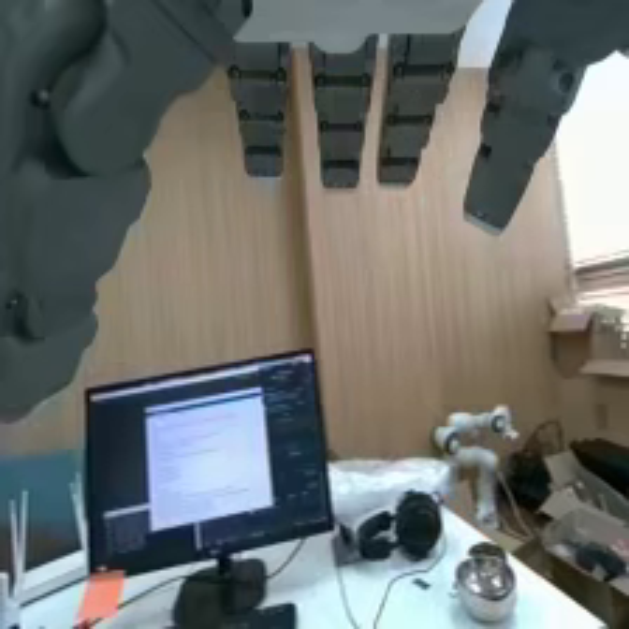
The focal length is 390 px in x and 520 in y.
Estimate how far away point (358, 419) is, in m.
2.58
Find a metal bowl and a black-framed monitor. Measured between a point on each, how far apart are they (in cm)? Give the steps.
Metal bowl: pixel (487, 585), depth: about 72.3 cm
Black-framed monitor: pixel (231, 459), depth: about 89.4 cm
Gap across the image: about 53.8 cm
Depth gap = 89.4 - 72.3 = 17.1 cm
Total distance = sqrt(gap across the image^2 + depth gap^2) = sqrt(53.8^2 + 17.1^2) = 56.5 cm
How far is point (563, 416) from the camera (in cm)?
308.0
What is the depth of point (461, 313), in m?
2.91
